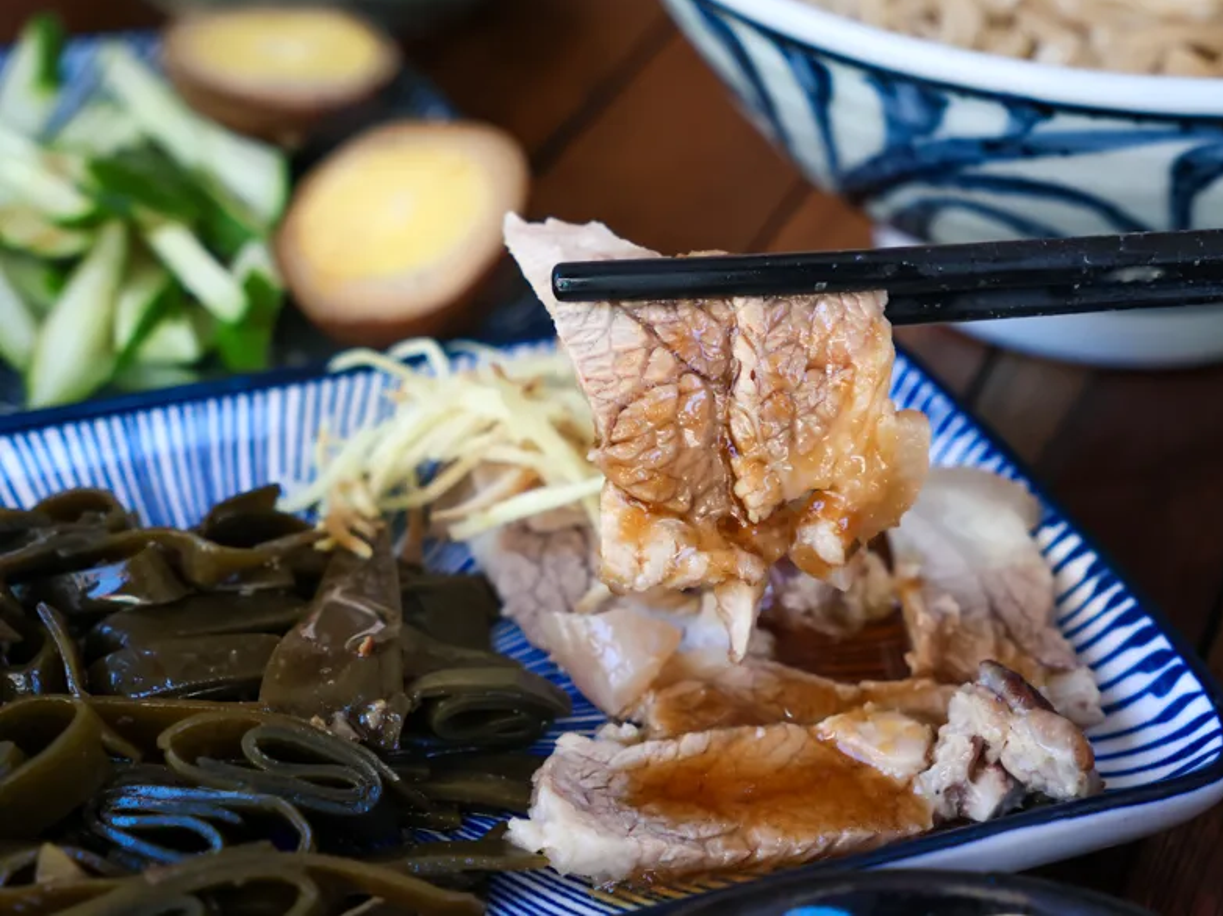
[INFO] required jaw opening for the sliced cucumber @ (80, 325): 13mm
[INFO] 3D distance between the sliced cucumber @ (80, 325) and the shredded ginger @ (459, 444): 90mm
